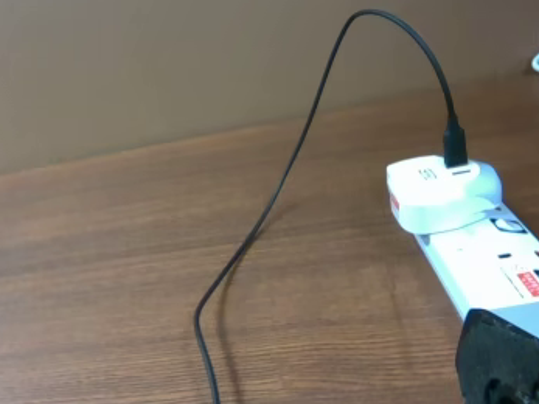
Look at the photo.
- Determine whether the socket seen at (x=508, y=264) is within 10 cm of the end-effector fingertips.
- No
- Estimate how far the white adapter seen at (x=443, y=187) sits to the left or right of the gripper tips. (in cm) Tell me briefly.
- About 15.0 cm right, I think.
- gripper pushed 20 cm where it points... still short of the charger seen at (x=258, y=219)?
- Yes
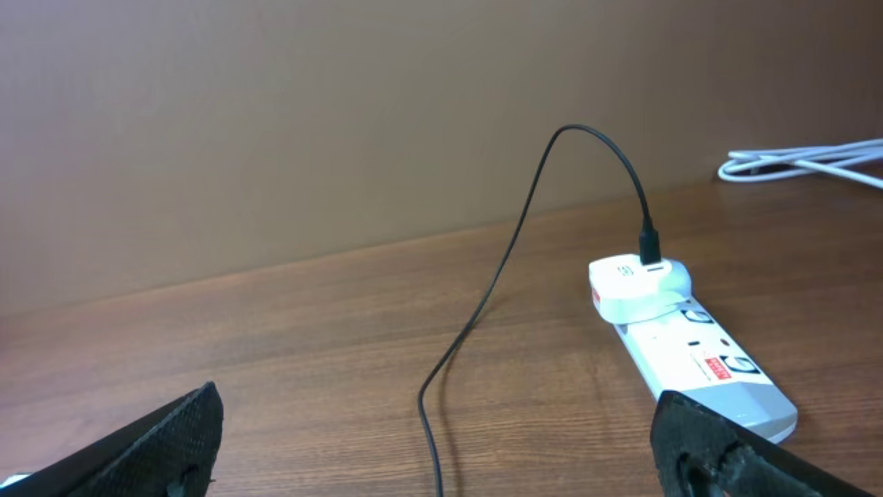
- Determine whether the socket seen at (x=697, y=351) is within 11 cm of the end-effector fingertips.
- No
